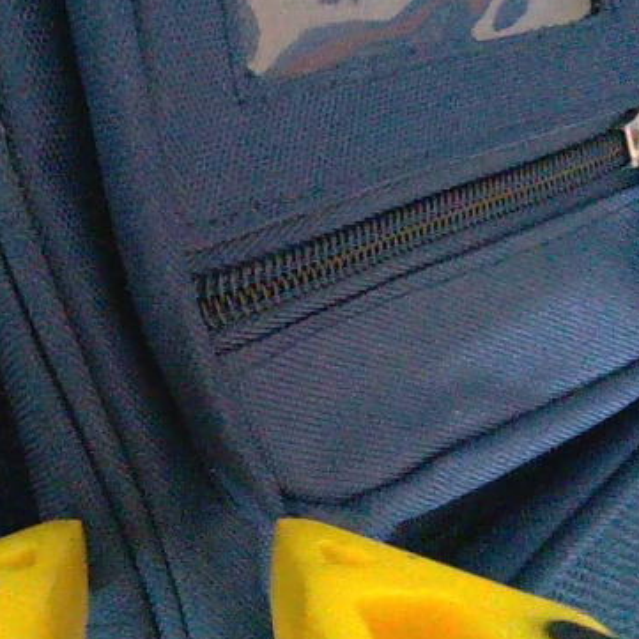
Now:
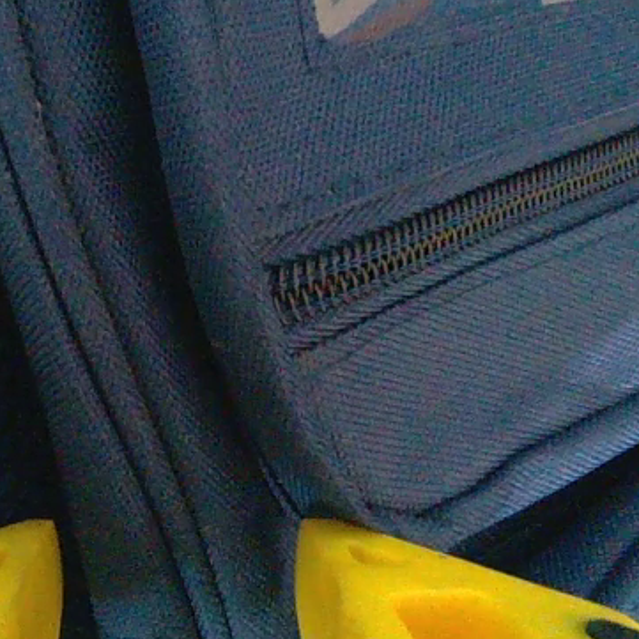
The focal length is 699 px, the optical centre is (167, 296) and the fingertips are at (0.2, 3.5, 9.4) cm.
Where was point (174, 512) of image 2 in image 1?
[128, 503]
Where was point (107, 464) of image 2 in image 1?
[68, 457]
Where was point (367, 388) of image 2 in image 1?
[290, 387]
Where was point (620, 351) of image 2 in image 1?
[541, 359]
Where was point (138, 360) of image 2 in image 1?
[95, 358]
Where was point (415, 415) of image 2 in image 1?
[337, 412]
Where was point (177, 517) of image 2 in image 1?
[132, 508]
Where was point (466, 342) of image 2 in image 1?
[389, 347]
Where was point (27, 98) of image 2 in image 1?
out of view
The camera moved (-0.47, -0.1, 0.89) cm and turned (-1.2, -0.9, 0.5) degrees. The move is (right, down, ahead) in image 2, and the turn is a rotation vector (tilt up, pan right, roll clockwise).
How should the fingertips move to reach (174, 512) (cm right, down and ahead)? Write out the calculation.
Same point in image 1: (128, 503)
Lens distortion: small
Corrected for the turn = (128, 503) rotated by (1.2, 0.9, -0.5) degrees = (141, 487)
Shift in x = 141 - 174 = -33 px
Pixels from centre = 141 - 167 = -26 px
Depth = (focal length * move right - pixels from centre * move ahead) / shift = (699 * (-0.47) - (-26) * 0.89) / (-33) = (-328.53 - (-23.14)) / (-33) = -305.39 / (-33) = 9.3 cm
Right of the camera = (x - centre x) * depth / focal length = (174 - 167) * 9.3 / 699 = 0.1 cm
Down from the camera = (y - centre y) * depth / focal length = (512 - 296) * 9.3 / 699 = 2.9 cm
Offset = (right, down, depth) - fingertips = (0.1, 2.9, 9.3) - (0.2, 3.5, 9.4) = (-0.1, -0.6, -0.1) cm
Between the fingers? yes
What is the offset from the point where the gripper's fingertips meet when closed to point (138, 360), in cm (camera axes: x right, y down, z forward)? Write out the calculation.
Same point in image 1: (95, 358)
Lens distortion: small
Corrected for the turn = (95, 358) rotated by (1.2, 0.9, -0.5) degrees = (107, 344)
Shift in x = 107 - 138 = -31 px
Pixels from centre = 107 - 167 = -60 px
Depth = (focal length * move right - pixels from centre * move ahead) / shift = (699 * (-0.47) - (-60) * 0.89) / (-31) = (-328.53 - (-53.4)) / (-31) = -275.13 / (-31) = 8.9 cm
Right of the camera = (x - centre x) * depth / focal length = (138 - 167) * 8.9 / 699 = -0.4 cm
Down from the camera = (y - centre y) * depth / focal length = (360 - 296) * 8.9 / 699 = 0.8 cm
Offset = (right, down, depth) - fingertips = (-0.4, 0.8, 8.9) - (0.2, 3.5, 9.4) = (-0.6, -2.7, -0.5) cm
Between the fingers? no
